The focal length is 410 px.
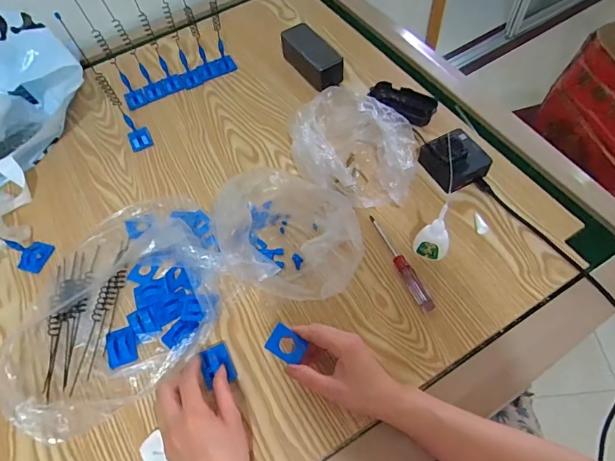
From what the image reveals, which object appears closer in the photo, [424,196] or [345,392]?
[345,392]

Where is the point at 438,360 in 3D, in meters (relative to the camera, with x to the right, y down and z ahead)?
(0.152, 0.151, 0.479)

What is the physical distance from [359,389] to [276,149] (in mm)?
395

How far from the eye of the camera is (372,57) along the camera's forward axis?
2.474 ft

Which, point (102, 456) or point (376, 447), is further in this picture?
point (376, 447)

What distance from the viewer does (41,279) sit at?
0.570m

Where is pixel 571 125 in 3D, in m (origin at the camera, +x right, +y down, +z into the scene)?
(0.572, -0.227, 0.893)

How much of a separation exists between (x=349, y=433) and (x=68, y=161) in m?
0.602

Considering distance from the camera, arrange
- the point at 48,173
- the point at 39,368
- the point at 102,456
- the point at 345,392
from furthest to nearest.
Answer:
the point at 48,173 → the point at 39,368 → the point at 102,456 → the point at 345,392

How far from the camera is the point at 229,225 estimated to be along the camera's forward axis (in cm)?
48.1

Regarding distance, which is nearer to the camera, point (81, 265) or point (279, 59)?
point (81, 265)

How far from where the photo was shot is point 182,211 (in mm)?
600

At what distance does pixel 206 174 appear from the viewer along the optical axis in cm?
64.4

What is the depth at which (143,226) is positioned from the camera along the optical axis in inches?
23.34

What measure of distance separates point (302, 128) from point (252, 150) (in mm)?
117

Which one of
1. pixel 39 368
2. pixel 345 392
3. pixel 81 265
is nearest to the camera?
pixel 345 392

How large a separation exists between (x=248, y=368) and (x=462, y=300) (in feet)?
0.904

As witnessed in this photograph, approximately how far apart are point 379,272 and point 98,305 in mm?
368

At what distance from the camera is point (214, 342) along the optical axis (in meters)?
0.508

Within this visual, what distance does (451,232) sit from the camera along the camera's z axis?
1.867 feet

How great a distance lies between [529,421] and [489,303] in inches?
9.36

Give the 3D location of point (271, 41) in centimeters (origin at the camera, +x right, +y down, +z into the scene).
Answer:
(-7.1, -36.8, 80.1)

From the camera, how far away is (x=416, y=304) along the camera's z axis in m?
0.510
